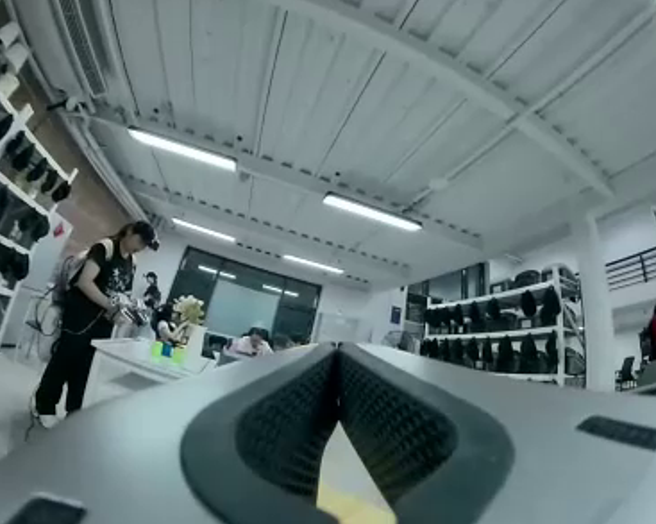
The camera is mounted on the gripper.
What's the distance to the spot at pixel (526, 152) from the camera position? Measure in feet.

Depth: 6.7 ft.

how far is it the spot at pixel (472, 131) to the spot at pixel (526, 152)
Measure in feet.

Estimated: 2.0 ft.

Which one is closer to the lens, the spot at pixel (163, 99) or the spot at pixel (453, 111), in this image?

The spot at pixel (453, 111), it seems.

